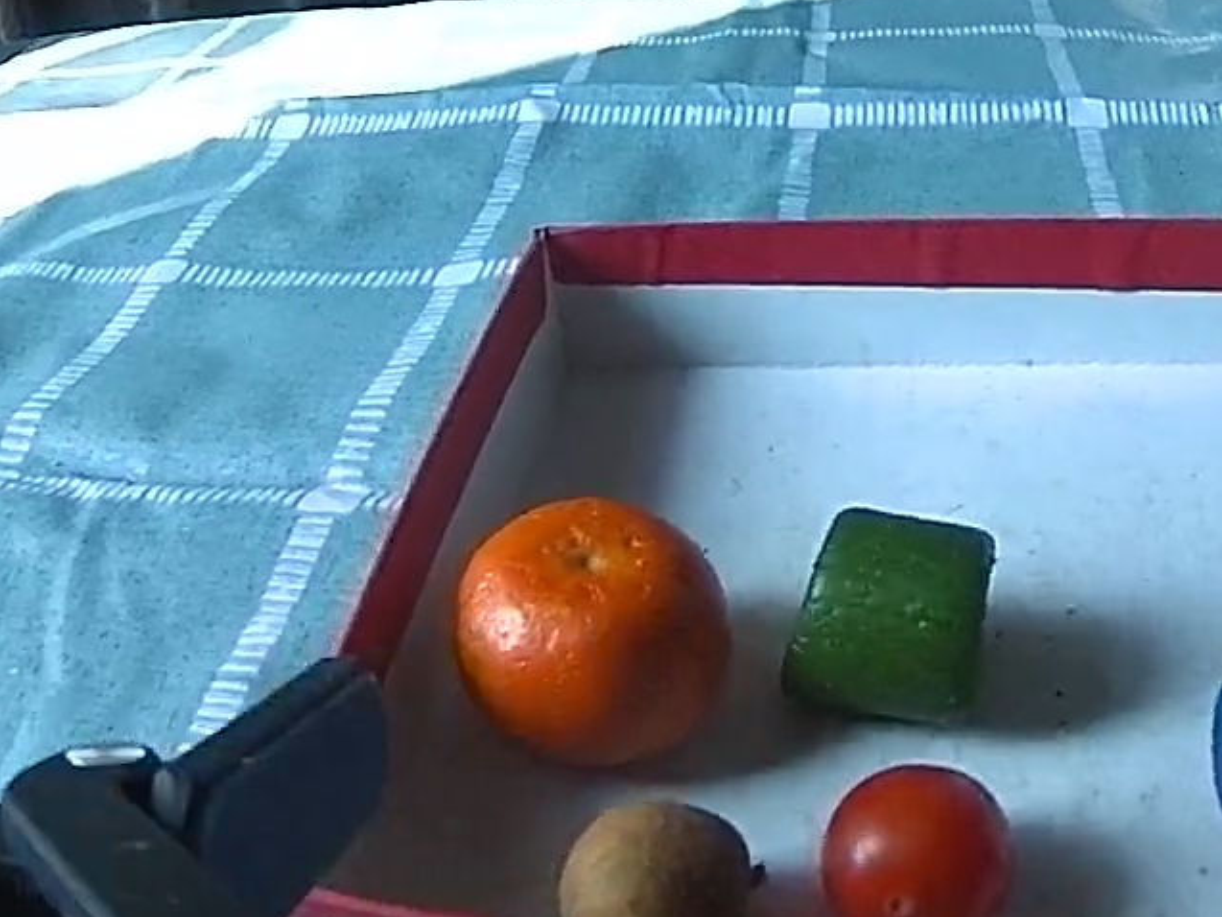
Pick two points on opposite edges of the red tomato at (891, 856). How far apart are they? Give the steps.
Actual size ≈ 2.5 cm
Edge pixels: (820, 856), (1010, 856)
Size in the image = 1010 - 820 = 190 px
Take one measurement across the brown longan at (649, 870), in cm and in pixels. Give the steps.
Actual size ≈ 2.5 cm
Edge pixels: (564, 857), (752, 887)
Size in the image = √((752 - 564)² + (887 - 857)²) = 190 px
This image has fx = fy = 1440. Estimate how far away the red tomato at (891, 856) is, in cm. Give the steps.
Depth = focal length × actual size / size in the image = 1440 × 2.5 / 190 = 18.9 cm
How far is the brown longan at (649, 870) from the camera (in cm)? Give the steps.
Depth = focal length × actual size / size in the image = 1440 × 2.5 / 190 = 18.9 cm
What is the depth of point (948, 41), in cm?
54.8
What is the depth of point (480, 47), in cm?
55.8
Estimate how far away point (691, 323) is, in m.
0.325
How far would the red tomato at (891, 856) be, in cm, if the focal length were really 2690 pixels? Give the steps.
Depth = focal length × actual size / size in the image = 2690 × 2.5 / 190 = 35.4 cm
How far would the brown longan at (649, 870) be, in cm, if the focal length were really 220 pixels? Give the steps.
Depth = focal length × actual size / size in the image = 220 × 2.5 / 190 = 2.9 cm
